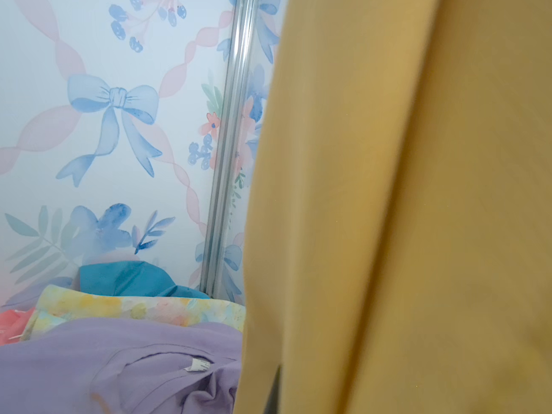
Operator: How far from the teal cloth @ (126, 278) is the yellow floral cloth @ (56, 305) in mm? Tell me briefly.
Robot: ~166 millimetres
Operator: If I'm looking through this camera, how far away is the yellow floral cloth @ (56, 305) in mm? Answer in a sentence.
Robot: The yellow floral cloth @ (56, 305) sits about 361 millimetres away.
